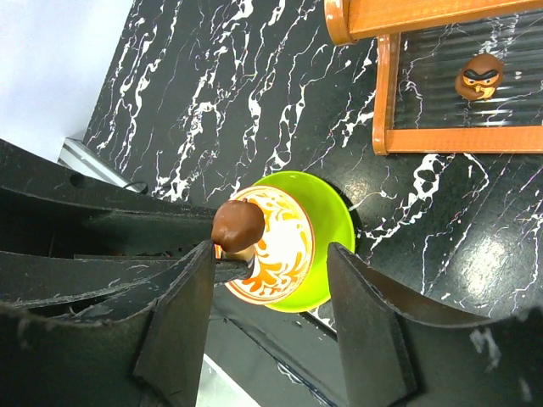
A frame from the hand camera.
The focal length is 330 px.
Question: How far away does the brown-haired figurine near (479, 78) sit from the point where this was shot?
Answer: The camera is 239 mm from the brown-haired figurine near (479, 78).

Question: Lateral shift needed to align the end effector with the brown-haired figurine near (479, 78)?
Answer: Probably 151 mm right.

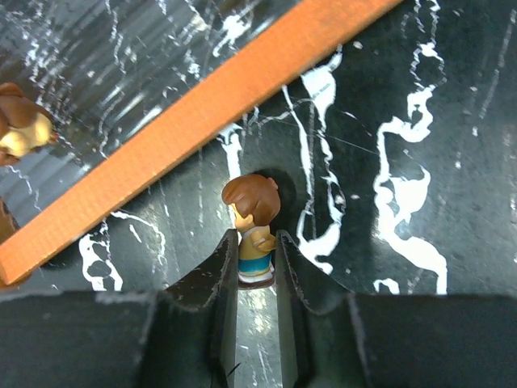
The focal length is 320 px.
Question: How far away does the brown-haired figurine near (252, 194) sit from the point where this was shot?
Answer: The camera is 135 mm from the brown-haired figurine near (252, 194).

Question: Lateral shift needed to align the end effector with the small brown-headed toy near (26, 121)?
Answer: Probably 101 mm left.

